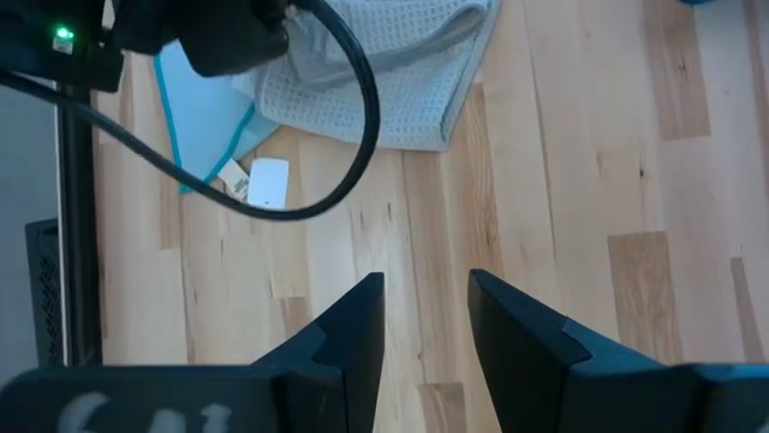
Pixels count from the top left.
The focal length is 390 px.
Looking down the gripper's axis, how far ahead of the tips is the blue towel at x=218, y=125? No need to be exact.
Something like 12 in.
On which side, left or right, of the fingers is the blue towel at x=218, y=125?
Left, no doubt.
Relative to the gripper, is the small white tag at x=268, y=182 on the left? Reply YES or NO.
YES
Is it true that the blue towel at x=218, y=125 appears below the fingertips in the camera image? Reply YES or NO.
NO.
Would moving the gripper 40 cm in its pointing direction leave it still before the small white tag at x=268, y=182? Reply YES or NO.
NO
